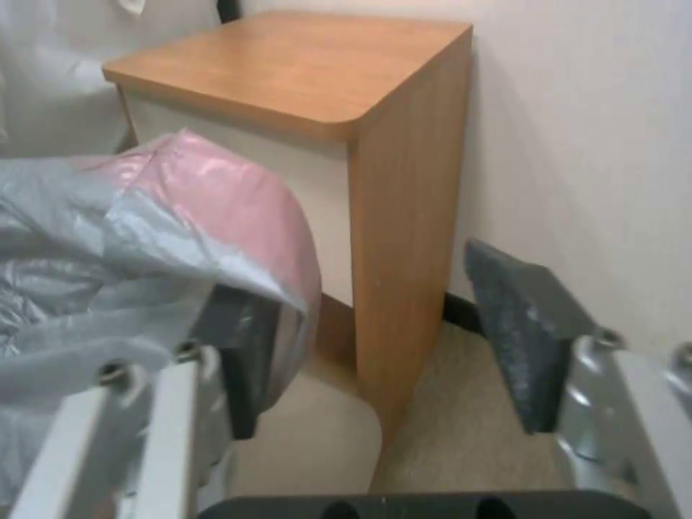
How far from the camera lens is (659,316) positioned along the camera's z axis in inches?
20.91

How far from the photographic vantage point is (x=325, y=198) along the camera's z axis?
34.9 centimetres

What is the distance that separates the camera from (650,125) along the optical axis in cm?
44.4

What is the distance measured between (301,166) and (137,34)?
40.3 centimetres

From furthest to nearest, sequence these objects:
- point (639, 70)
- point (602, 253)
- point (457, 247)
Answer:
point (457, 247) → point (602, 253) → point (639, 70)

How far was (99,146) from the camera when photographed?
53.1cm

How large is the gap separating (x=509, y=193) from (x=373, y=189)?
1.110 feet

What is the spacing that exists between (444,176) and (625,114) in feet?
0.77

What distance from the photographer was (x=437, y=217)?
549 millimetres

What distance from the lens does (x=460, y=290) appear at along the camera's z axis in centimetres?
71.0

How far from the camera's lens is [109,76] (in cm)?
45.5

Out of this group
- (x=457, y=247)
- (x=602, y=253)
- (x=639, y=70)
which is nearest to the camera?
(x=639, y=70)

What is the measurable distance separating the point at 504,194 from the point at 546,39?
0.18m

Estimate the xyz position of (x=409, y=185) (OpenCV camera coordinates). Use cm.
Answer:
(7.4, -6.5, 41.8)

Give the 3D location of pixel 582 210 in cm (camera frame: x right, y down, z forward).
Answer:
(35.5, -5.3, 52.7)

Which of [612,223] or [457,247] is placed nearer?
[612,223]

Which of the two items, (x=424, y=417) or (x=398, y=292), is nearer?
(x=398, y=292)

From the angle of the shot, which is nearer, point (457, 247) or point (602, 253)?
point (602, 253)

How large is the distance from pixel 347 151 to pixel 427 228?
0.24 meters

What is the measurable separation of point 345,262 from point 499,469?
1.287ft

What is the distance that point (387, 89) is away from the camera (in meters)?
0.33

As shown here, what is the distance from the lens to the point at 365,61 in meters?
0.40

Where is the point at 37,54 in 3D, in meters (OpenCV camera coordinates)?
(-0.407, -0.200, 0.458)
